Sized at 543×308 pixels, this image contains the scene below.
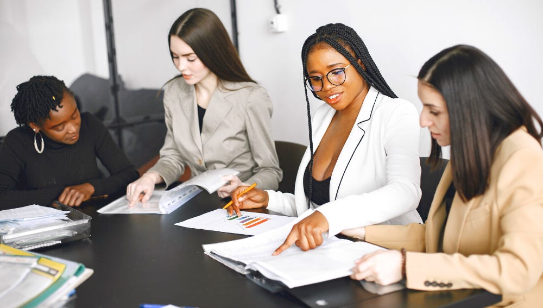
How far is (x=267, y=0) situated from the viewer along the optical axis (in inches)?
134

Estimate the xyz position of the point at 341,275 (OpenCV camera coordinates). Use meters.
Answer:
(0.15, 0.26, 1.11)

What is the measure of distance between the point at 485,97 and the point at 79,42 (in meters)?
3.22

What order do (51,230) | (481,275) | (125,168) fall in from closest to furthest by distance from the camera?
1. (481,275)
2. (51,230)
3. (125,168)

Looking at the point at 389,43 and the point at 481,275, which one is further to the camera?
the point at 389,43

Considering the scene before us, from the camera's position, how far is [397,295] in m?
1.05

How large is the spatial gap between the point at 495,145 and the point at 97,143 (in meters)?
1.87

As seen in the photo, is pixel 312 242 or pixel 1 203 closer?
pixel 312 242

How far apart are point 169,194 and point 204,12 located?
0.90m

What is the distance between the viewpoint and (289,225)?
4.67 feet

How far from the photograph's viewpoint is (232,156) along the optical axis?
2.43m

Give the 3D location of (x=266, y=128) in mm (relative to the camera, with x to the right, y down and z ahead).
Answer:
(-24, -119, 2398)

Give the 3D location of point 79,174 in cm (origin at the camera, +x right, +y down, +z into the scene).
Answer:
(-89, 10, 237)

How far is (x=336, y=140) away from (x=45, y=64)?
99.2 inches

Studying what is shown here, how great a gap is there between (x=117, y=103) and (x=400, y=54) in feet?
6.89

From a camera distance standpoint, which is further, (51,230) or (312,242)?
(51,230)

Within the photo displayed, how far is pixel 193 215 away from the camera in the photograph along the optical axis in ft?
5.81

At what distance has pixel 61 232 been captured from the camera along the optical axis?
155cm

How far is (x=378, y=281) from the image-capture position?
109 cm

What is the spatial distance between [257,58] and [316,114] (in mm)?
1682

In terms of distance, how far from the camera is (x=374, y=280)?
3.59 feet

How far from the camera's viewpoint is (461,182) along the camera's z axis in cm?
115

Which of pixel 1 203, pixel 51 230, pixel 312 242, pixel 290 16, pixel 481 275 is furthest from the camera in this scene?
pixel 290 16
